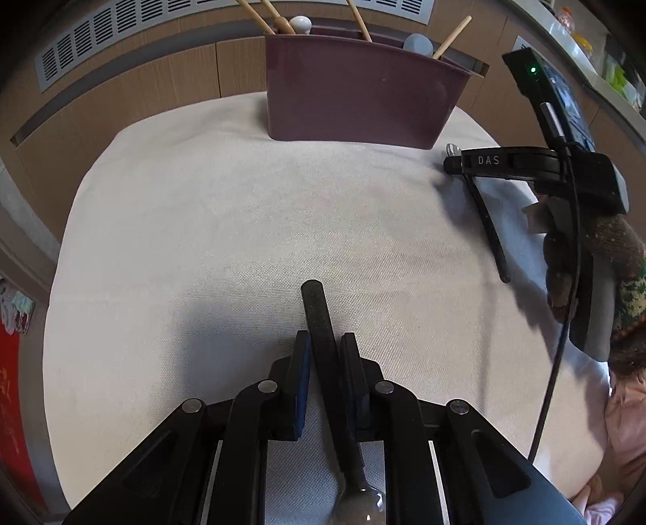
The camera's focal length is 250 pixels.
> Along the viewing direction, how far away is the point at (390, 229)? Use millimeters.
169
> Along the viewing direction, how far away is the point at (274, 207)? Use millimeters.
169
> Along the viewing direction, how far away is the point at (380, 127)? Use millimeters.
202
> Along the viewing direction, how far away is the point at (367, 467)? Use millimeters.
98
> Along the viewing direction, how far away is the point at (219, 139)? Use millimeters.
204
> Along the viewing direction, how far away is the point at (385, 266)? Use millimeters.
155
